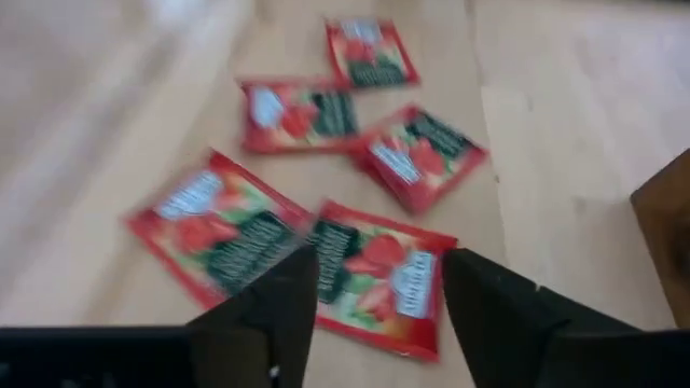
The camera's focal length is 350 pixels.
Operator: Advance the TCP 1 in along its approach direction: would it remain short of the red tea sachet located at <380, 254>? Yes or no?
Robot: Yes
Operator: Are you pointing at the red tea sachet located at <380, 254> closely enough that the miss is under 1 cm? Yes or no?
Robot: No
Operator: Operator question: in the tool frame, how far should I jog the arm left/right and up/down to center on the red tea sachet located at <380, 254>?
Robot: Right by 0.2 in; down by 1.3 in
